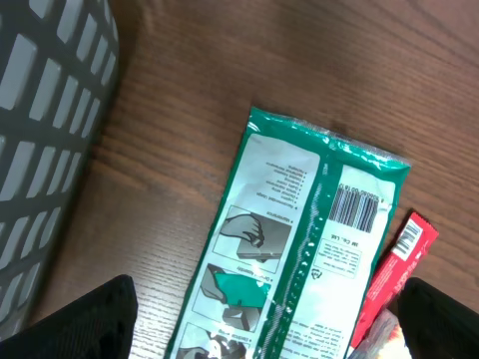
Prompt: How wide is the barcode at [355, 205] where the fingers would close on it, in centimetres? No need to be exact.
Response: Approx. 4 cm.

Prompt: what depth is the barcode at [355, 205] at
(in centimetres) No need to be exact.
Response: Approx. 26 cm.

